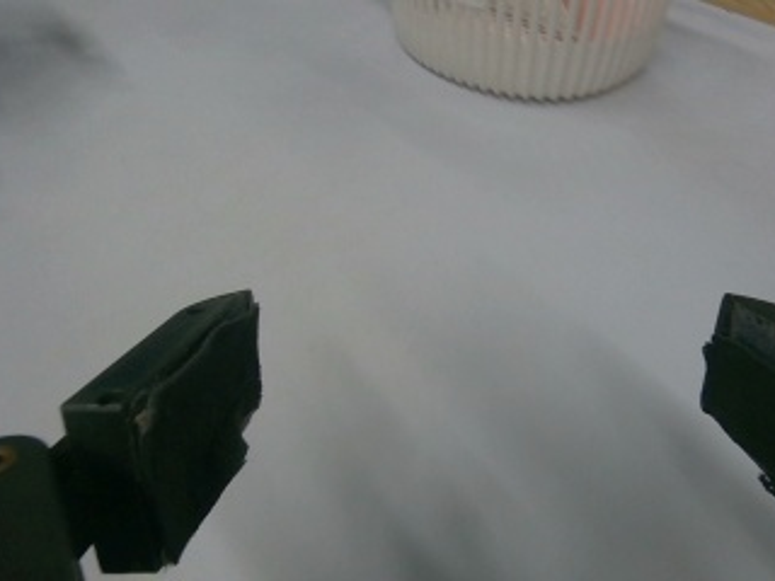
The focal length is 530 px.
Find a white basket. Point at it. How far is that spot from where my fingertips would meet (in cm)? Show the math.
Where the fingertips would meet: pixel (469, 320), depth ≈ 11.2 cm
White basket: pixel (529, 49), depth ≈ 24.2 cm
Ahead = object depth - fingertip depth = 24.2 - 11.2 = 13.0 cm
Right of the fingertips ≈ 3.8 cm
Down from the fingertips ≈ -11.7 cm
Total distance = √(ahead² + right² + down²) = √(13.0² + 3.8² + (-11.7)²) = 17.9 cm
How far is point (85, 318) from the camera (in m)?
0.182
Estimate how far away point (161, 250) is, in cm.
20.2
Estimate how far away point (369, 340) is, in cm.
17.4
